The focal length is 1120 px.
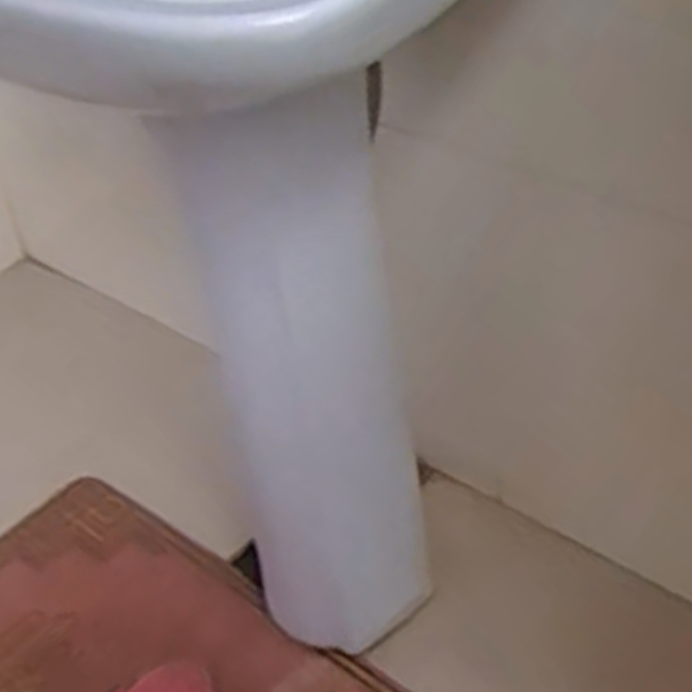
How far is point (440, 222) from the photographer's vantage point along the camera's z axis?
90.6 centimetres

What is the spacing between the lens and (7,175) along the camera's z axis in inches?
60.29

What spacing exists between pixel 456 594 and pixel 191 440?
2.289 feet

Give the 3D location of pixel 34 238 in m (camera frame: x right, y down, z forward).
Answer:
(-0.436, -0.151, 1.625)

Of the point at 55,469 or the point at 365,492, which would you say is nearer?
the point at 365,492

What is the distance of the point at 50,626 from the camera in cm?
111.2

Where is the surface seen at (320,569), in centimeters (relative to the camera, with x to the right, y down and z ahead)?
(-2.3, 20.8, 105.0)

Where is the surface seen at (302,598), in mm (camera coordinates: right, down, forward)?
(-39, 235, 1050)

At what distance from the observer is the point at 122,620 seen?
110.9 cm

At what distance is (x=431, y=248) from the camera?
0.918 meters

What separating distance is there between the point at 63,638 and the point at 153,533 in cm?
12.8

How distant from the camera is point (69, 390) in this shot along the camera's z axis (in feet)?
5.213

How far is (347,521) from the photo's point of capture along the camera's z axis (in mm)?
1033

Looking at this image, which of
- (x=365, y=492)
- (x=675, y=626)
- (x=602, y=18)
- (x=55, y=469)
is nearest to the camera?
(x=602, y=18)

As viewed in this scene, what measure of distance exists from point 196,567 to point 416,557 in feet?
0.763

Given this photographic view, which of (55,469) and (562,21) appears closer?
(562,21)

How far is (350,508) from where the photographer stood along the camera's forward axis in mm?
1029

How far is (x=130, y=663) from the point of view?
3.487ft

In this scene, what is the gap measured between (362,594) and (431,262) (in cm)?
32.7

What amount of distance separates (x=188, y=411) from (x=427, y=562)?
67.4 cm

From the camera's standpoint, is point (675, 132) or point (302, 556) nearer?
point (675, 132)

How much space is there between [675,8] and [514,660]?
57.0 centimetres

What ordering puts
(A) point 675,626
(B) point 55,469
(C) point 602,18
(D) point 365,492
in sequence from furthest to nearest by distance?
1. (B) point 55,469
2. (D) point 365,492
3. (A) point 675,626
4. (C) point 602,18
